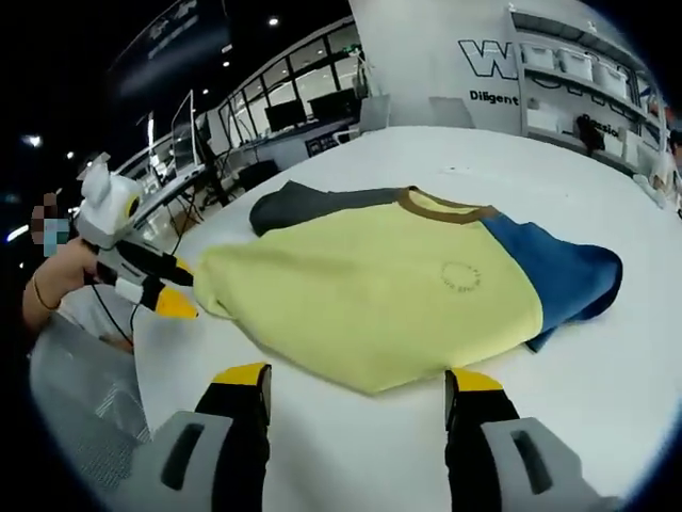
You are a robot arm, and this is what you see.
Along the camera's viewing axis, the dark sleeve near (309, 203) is 344 mm out.
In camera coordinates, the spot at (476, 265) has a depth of 180 mm.
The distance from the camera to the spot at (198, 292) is 223 mm.
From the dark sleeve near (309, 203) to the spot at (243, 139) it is 6153 mm.
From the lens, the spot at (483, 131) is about 656 mm away.
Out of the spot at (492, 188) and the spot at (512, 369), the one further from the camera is the spot at (492, 188).
